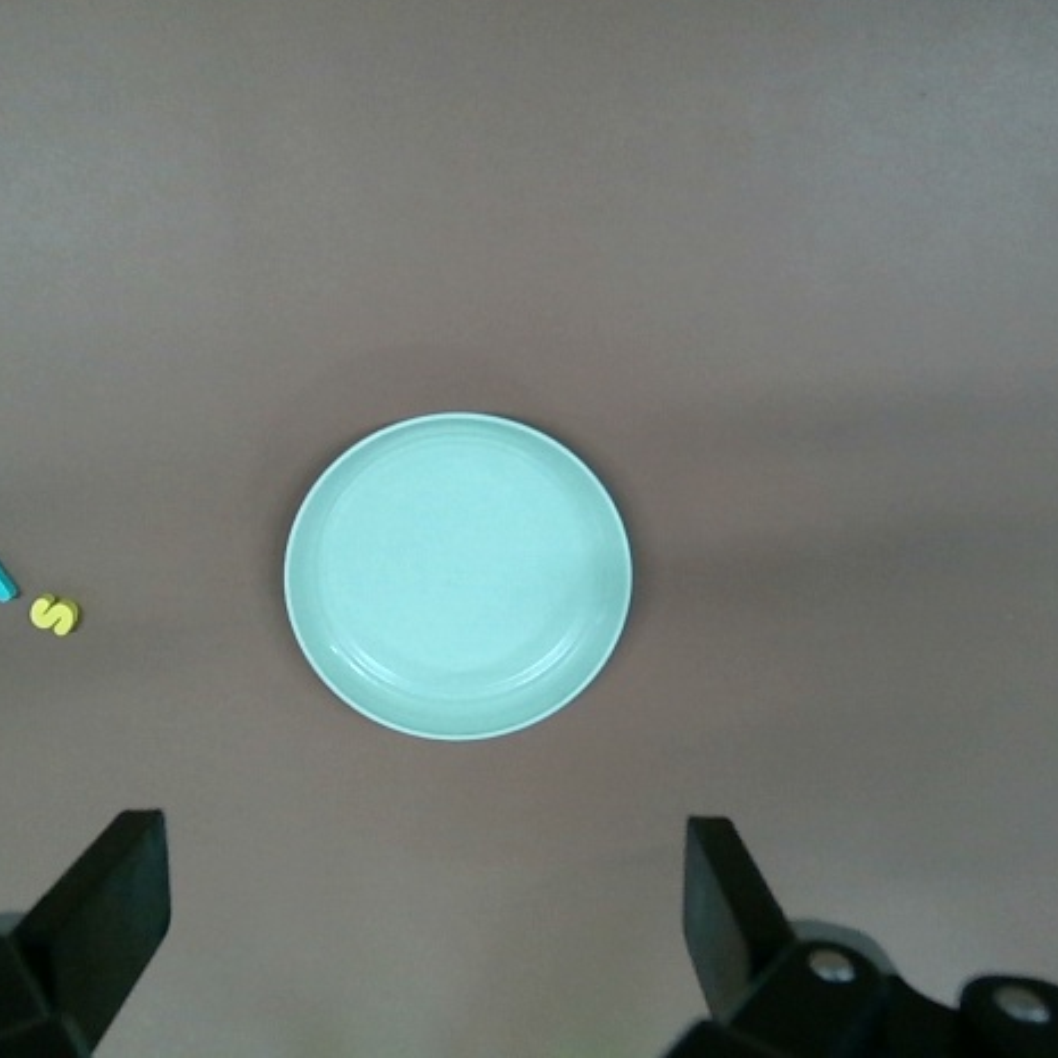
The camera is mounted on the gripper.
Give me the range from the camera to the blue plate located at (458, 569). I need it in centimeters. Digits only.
52.7
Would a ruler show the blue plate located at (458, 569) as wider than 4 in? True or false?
True
